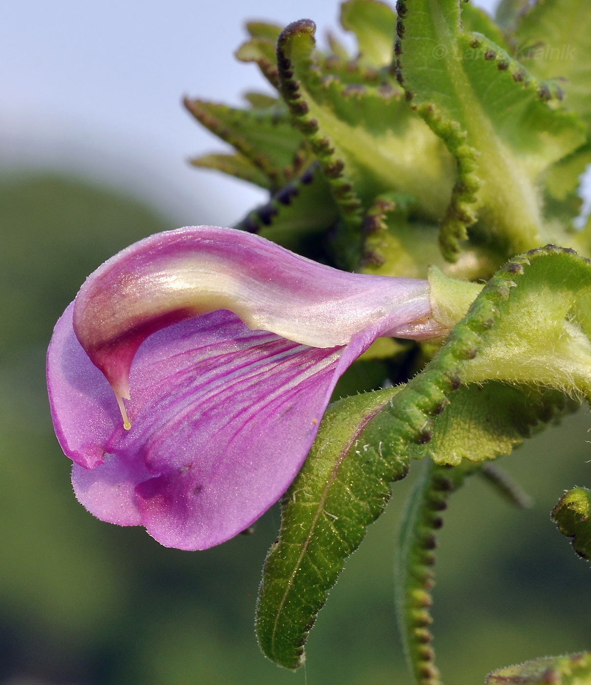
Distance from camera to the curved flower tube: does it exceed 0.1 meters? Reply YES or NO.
NO

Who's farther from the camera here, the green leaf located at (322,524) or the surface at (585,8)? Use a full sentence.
Of the two, the green leaf located at (322,524) and the surface at (585,8), the farther is the surface at (585,8).

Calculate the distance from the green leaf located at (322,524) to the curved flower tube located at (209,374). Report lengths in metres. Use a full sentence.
The estimated distance from the curved flower tube located at (209,374) to the green leaf located at (322,524) is 0.011 meters.

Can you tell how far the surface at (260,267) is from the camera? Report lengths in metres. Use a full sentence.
The distance between the lens and the surface at (260,267) is 0.059 meters.

